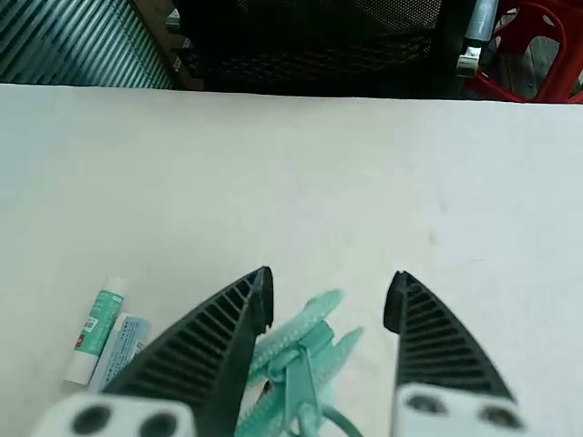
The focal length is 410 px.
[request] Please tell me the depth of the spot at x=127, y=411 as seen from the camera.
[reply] 3.0 inches
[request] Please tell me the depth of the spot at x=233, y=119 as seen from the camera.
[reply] 16.7 inches
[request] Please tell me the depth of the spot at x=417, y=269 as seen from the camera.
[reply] 13.1 inches
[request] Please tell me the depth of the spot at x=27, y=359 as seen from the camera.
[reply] 12.9 inches
